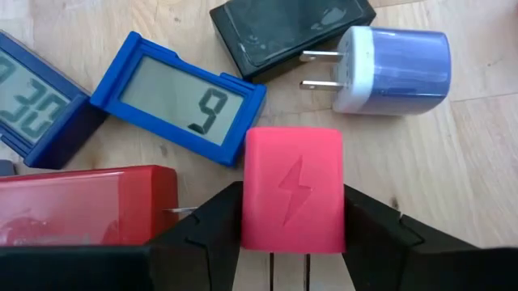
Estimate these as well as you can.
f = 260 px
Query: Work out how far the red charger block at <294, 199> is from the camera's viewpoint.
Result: 8.0 cm
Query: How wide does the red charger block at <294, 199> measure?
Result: 3.1 cm
